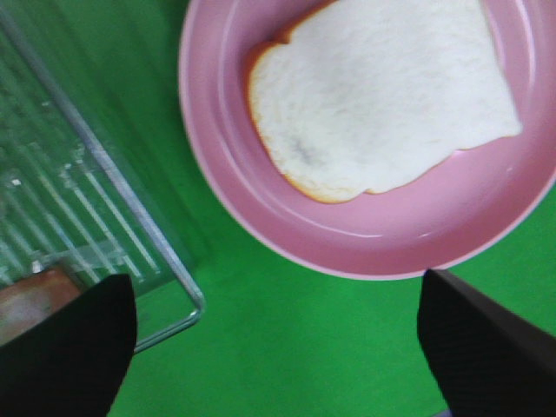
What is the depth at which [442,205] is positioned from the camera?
0.260 m

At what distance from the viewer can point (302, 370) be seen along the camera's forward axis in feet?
0.962

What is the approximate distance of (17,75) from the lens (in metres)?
0.221

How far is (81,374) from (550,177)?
24.5cm

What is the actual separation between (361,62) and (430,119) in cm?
4.8

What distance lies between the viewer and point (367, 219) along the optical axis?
0.847 feet

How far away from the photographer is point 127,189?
0.213m

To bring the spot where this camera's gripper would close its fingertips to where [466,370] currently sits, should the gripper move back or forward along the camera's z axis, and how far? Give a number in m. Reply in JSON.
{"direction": "back", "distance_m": 0.024}

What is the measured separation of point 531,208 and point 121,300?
0.734 feet

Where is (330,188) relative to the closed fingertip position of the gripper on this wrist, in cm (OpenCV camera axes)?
(3.0, -3.2, 11.2)

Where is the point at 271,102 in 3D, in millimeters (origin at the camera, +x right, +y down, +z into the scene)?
(-2, -44, 216)

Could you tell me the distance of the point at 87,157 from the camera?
236 millimetres

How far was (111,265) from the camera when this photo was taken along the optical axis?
255mm

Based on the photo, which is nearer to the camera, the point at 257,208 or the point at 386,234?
the point at 257,208

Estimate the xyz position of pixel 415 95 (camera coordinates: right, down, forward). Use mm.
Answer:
(71, -48, 218)

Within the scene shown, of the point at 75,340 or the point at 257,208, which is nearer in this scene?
the point at 75,340

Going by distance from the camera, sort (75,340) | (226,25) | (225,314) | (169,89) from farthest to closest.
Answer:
1. (225,314)
2. (169,89)
3. (226,25)
4. (75,340)

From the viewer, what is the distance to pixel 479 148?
0.835 feet

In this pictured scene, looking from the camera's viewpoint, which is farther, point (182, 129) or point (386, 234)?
point (386, 234)

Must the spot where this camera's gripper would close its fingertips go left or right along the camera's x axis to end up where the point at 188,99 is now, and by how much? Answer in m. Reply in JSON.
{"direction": "left", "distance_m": 0.041}

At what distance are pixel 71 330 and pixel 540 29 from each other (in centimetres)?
25.3

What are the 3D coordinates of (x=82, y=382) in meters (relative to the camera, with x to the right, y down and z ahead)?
(-0.040, 0.040, 0.090)

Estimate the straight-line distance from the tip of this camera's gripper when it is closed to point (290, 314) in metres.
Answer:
0.166

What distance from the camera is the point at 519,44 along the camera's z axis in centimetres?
23.4

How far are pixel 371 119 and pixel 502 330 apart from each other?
0.488 feet

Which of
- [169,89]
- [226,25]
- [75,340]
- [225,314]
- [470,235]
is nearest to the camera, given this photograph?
[75,340]

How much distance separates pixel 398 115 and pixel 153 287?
0.174m
